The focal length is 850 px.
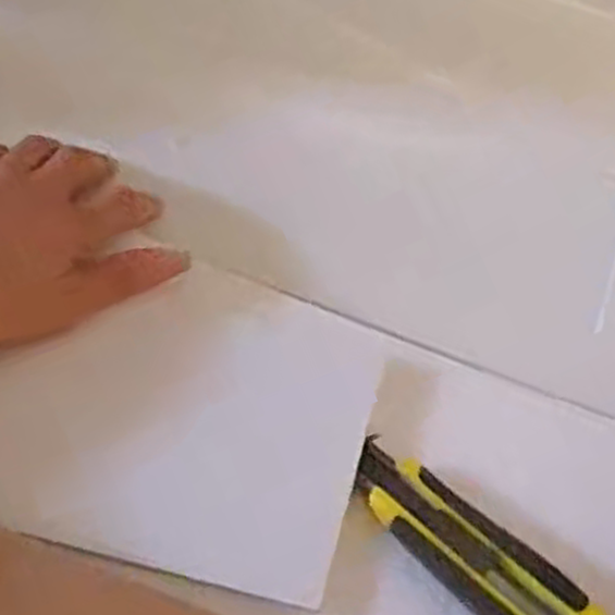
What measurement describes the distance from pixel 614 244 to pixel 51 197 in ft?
1.036

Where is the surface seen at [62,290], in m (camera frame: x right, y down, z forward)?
(-0.111, -0.008, 0.398)

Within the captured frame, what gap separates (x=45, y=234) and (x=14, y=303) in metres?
0.035

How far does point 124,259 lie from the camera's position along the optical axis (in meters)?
0.410

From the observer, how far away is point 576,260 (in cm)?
49.3

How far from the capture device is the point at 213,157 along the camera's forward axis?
503mm

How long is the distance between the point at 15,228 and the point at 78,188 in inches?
1.59

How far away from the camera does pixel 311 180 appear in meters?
0.496

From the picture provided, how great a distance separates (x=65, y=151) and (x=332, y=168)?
0.149m

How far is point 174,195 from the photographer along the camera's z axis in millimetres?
471

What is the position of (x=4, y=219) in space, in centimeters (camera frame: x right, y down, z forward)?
(-13.4, -3.9, 39.1)

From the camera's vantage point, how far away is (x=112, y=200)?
432 millimetres

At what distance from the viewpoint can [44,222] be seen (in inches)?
15.76

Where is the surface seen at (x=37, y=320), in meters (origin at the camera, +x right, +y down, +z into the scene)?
(-0.119, 0.006, 0.389)

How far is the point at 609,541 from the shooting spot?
363 millimetres

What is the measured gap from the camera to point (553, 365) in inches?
18.13

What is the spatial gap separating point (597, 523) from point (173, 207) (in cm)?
27.0
